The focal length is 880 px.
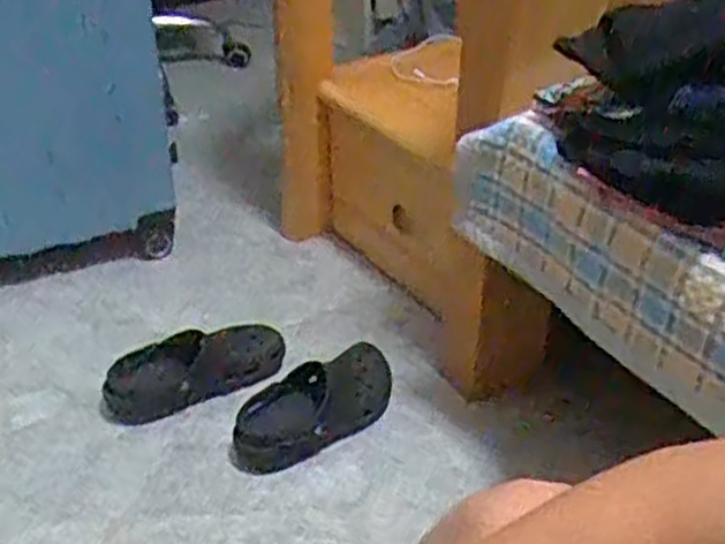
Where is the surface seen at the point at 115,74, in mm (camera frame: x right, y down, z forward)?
(-415, -333, 1500)

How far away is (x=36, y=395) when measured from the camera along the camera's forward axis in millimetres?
1350

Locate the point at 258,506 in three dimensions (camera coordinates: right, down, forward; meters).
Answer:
(-0.133, 0.302, 1.136)

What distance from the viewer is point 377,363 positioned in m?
1.330

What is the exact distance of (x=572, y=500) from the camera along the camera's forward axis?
1.122ft

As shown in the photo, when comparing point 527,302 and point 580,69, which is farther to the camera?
point 527,302

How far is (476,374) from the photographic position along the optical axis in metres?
1.314

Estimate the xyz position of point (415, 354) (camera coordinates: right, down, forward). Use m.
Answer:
(0.089, 0.138, 1.462)

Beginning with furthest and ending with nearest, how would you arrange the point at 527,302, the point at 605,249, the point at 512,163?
the point at 527,302 > the point at 512,163 > the point at 605,249

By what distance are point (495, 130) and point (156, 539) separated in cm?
65.0

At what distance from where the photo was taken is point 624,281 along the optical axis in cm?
89.5

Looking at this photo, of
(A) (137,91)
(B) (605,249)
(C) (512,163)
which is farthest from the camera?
(A) (137,91)

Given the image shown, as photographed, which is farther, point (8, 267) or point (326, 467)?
point (8, 267)

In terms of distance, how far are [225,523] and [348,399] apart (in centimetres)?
24.7

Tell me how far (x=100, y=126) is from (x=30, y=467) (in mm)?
609

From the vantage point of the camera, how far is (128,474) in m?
1.200

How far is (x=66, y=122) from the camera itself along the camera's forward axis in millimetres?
1542

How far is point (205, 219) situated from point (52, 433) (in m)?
0.597

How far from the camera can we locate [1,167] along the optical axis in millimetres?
1557

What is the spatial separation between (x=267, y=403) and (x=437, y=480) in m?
0.256

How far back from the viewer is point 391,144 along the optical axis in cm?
148.5

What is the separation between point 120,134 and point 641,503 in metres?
1.376

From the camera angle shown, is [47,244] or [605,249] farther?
[47,244]
